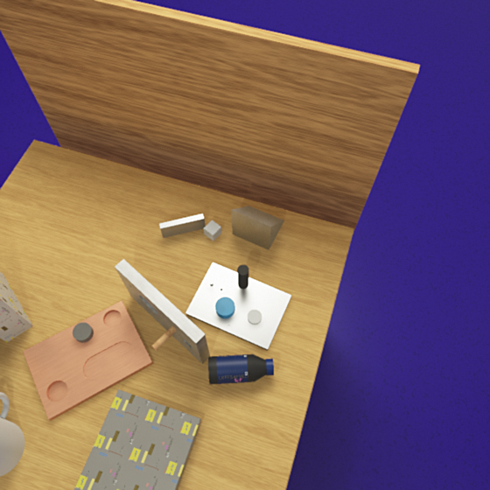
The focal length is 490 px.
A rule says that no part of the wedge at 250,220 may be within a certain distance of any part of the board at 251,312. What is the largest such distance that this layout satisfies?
0.078 m
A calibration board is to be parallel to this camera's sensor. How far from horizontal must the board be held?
28 degrees
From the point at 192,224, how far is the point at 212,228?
0.044 m
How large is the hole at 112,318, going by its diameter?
0.035 m
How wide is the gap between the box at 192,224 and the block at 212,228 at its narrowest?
0.007 m
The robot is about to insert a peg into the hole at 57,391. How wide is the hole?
0.038 m
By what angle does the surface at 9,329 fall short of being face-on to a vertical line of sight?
90 degrees
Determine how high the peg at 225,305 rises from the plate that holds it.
0.018 m
